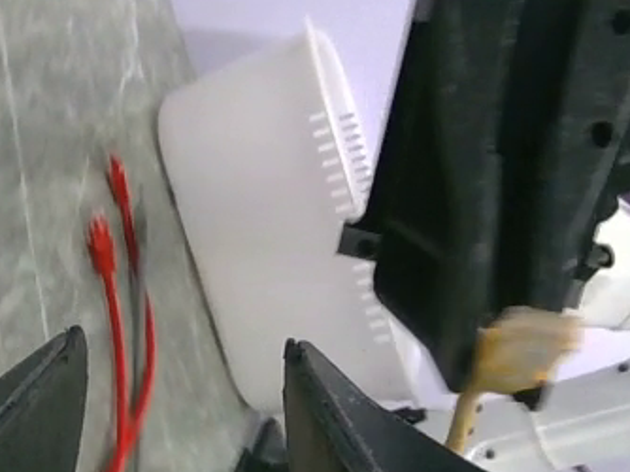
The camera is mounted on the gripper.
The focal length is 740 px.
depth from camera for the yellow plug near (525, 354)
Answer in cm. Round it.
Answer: 16
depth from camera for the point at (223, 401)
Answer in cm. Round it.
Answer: 60
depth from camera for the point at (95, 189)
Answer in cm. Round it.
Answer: 47
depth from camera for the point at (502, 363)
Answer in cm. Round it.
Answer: 16
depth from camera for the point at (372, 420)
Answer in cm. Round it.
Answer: 10
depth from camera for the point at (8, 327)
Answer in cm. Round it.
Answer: 33
